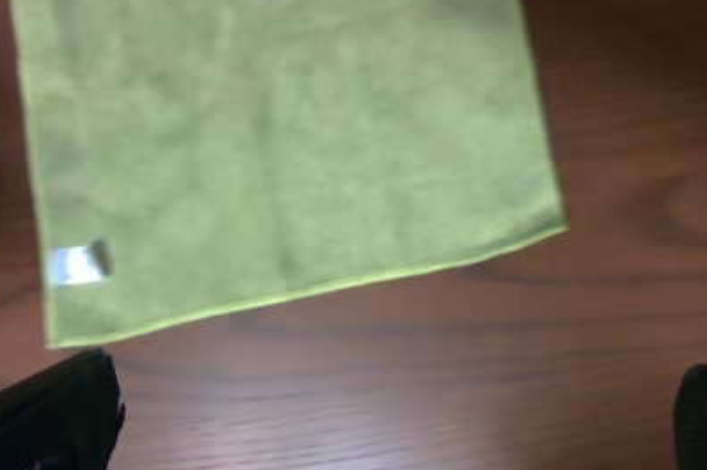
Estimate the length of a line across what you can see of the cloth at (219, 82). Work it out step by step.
True span ≈ 30.3 cm
Opposite edges: (26, 114), (524, 34)
Span in the image = √((524 - 26)² + (114 - 34)²) = 504 px
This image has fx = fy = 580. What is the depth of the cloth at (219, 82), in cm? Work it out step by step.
Distance from the camera = focal length · true span / span in the image = 580 · 30.3 / 504 = 34.9 cm
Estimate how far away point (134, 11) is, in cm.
34.9
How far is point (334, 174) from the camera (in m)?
0.330
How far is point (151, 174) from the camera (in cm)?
33.9
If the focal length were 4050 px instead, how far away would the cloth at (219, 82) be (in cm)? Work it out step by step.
Distance from the camera = focal length · true span / span in the image = 4050 · 30.3 / 504 = 243.5 cm
